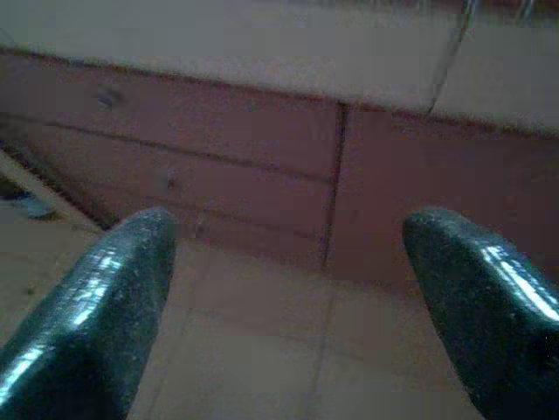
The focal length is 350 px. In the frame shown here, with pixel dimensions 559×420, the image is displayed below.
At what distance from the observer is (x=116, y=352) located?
0.062 m

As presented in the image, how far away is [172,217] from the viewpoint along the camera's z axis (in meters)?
0.094

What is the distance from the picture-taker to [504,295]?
0.062m

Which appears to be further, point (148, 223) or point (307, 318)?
point (307, 318)

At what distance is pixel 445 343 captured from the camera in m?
0.083

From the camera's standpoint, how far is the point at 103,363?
59 mm

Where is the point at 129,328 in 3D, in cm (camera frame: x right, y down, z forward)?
(-2.8, 2.4, 6.6)

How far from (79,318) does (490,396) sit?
0.250ft

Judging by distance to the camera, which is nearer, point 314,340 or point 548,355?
point 548,355

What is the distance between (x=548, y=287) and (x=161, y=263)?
77 millimetres

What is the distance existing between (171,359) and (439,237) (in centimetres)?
71.7

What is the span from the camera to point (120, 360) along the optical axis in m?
0.064

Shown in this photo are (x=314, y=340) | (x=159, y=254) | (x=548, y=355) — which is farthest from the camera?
(x=314, y=340)

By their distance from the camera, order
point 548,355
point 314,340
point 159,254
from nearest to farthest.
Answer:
point 548,355, point 159,254, point 314,340

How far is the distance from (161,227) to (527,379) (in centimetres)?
7.9

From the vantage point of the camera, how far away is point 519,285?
61 millimetres

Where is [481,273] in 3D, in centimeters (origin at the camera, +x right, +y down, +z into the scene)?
(3.9, 1.4, 6.7)

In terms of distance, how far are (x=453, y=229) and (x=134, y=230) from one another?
0.072 meters

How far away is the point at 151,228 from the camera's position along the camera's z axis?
8.2 cm

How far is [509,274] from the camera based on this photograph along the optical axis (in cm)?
6.3

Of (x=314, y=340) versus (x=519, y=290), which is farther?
(x=314, y=340)

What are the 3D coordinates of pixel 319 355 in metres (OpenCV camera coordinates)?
(0.078, 0.288, 0.661)

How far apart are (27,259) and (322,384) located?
0.739m
